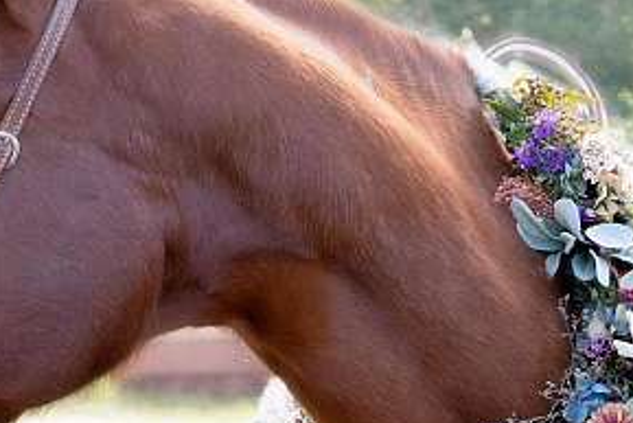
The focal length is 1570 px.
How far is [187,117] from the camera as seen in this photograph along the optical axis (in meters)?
1.96

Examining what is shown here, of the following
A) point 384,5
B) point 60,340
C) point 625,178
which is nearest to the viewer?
point 60,340

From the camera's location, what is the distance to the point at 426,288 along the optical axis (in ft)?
6.62

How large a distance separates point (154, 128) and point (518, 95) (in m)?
0.61

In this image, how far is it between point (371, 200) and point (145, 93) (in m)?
0.31

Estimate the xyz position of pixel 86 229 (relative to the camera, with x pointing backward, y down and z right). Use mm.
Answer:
(-1925, 22, -284)

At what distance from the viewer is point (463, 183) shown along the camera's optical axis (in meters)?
2.13

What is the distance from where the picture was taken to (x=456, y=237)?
205 centimetres

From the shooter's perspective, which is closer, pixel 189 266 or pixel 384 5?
pixel 189 266

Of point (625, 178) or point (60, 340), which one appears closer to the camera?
point (60, 340)

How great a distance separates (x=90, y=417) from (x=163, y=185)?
14.0 meters

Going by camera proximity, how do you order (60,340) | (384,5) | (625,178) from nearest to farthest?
(60,340) → (625,178) → (384,5)

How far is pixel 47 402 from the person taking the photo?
1.99 m

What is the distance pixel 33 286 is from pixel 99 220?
4.5 inches

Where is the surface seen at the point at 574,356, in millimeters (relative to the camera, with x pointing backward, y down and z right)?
(-2144, 197, 352)

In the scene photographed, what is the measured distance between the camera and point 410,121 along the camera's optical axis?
2.11 meters

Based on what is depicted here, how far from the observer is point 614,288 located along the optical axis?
2.19m

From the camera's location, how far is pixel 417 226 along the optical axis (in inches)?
79.4

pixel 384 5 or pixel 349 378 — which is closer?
pixel 349 378

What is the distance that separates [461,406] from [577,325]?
0.22 metres

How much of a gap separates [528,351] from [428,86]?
399 millimetres

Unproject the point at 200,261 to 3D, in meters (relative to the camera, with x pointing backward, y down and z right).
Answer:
(-1.98, 0.06, -0.15)

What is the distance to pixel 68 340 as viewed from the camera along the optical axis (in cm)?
193
